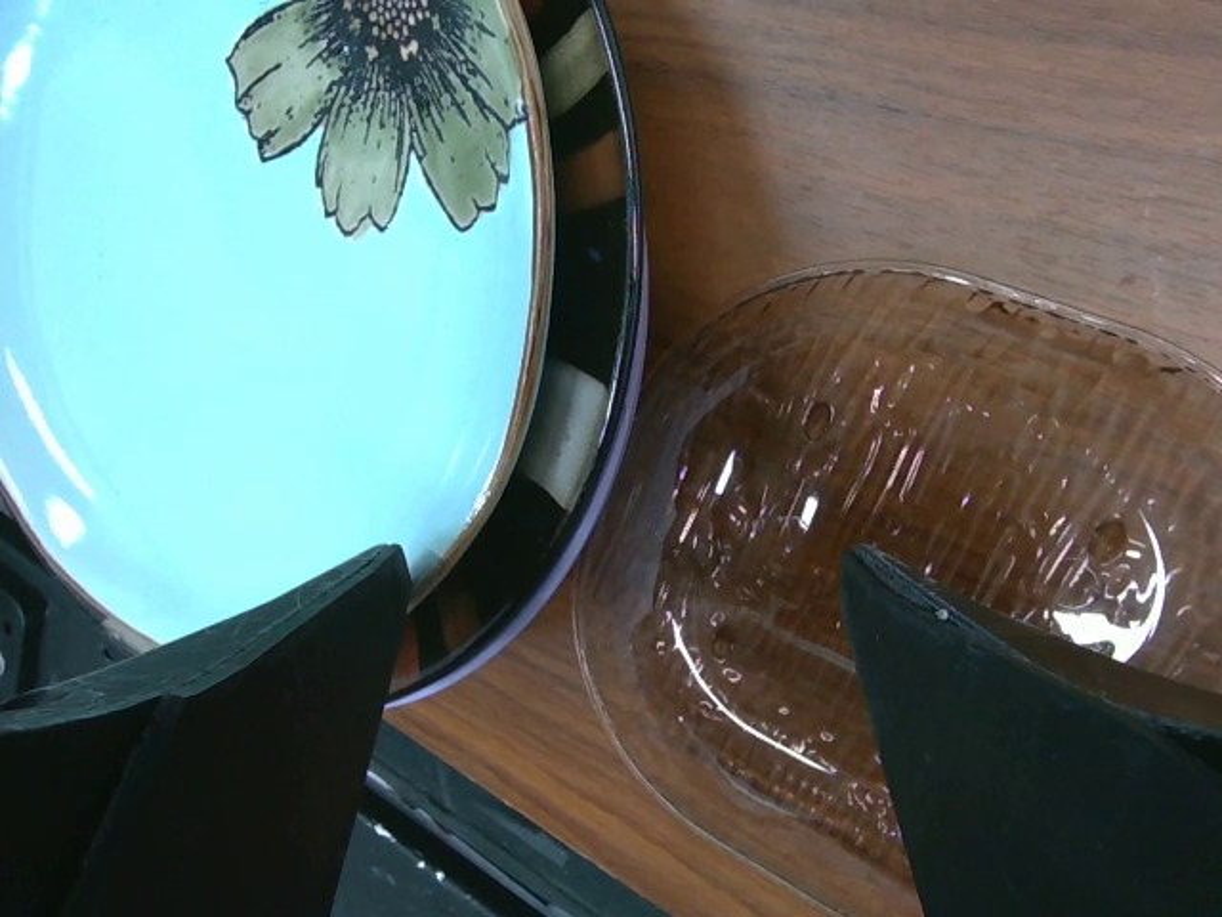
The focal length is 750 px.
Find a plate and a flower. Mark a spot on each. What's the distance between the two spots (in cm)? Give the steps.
Plate: pixel (524, 553), depth ≈ 15.3 cm
Flower: pixel (401, 77), depth ≈ 15.4 cm
Gap in the image plane ≈ 10.1 cm
Depth gap = 15.4 - 15.3 = 0.1 cm
Total distance = √(gap in the image plane² + depth gap²) = √(10.1² + 0.1²) = 10.1 cm
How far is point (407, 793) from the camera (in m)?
0.270
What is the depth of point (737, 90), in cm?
17.6
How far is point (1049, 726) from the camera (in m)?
0.075
